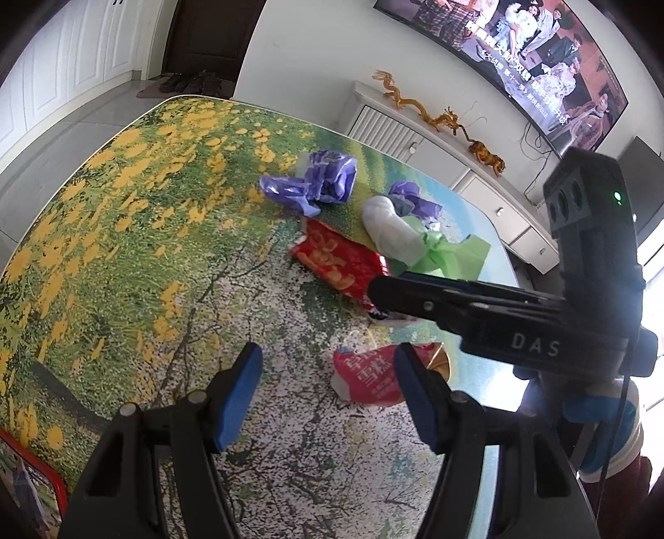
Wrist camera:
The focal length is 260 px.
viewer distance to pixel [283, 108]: 1.114 m
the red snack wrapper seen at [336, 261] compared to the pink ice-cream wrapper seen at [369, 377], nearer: the pink ice-cream wrapper
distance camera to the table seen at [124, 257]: 0.126 m
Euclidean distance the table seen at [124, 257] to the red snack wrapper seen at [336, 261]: 0.144 m
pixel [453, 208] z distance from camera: 0.343 m
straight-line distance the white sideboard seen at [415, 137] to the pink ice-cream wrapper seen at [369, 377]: 1.079 m
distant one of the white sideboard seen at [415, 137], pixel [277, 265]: the white sideboard seen at [415, 137]
